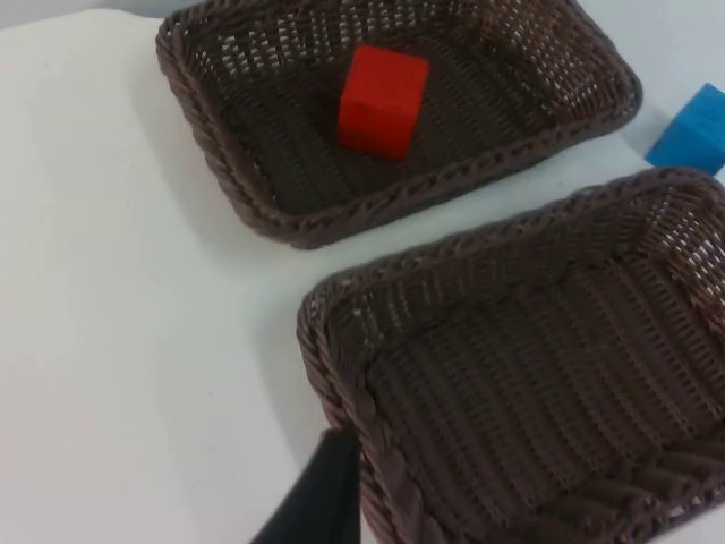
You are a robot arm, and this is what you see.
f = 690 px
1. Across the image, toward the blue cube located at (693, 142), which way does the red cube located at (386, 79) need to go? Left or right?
right
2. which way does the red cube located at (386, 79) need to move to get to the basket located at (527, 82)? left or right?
right
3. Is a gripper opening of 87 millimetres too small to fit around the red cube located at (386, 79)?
no
